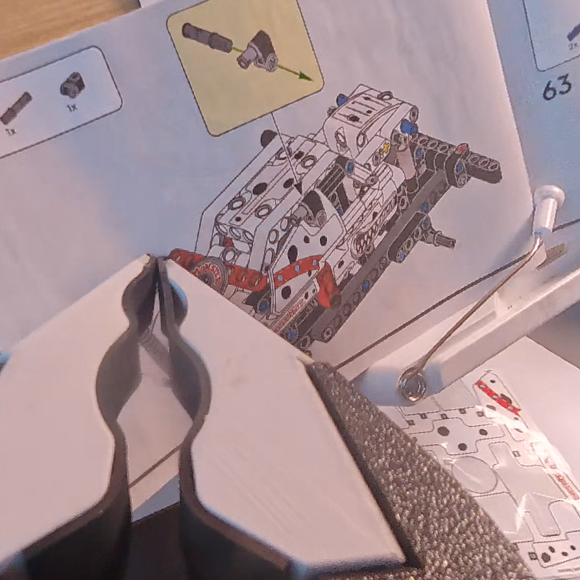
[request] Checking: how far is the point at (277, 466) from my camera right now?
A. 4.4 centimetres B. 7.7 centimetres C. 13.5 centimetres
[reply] B
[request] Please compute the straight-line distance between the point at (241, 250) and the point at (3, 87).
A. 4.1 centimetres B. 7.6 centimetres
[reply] B
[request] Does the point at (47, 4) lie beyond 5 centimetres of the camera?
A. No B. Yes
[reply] B
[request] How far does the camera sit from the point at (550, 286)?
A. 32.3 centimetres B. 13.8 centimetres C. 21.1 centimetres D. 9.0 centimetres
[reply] C
